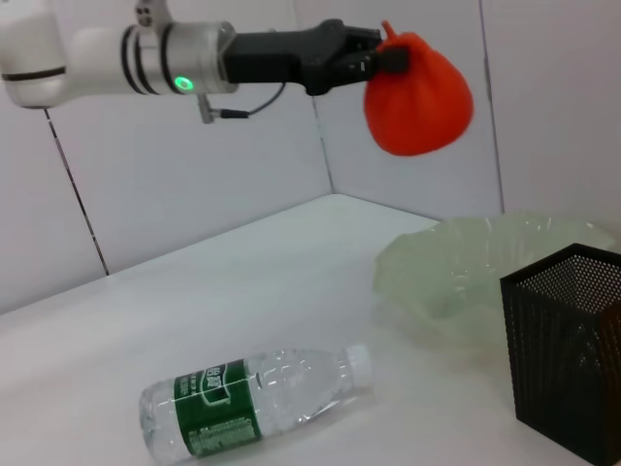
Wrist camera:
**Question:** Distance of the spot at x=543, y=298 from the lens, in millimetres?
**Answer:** I'd say 349 mm.

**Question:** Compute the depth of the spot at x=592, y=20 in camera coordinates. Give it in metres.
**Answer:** It's 0.515 m away.

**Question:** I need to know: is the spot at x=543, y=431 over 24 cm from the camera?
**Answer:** Yes

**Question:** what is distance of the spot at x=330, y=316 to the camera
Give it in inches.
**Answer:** The depth is 24.4 in.

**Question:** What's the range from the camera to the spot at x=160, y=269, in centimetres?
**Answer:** 86.5 cm from the camera.

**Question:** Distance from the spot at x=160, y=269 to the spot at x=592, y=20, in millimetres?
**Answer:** Close to 631 mm.

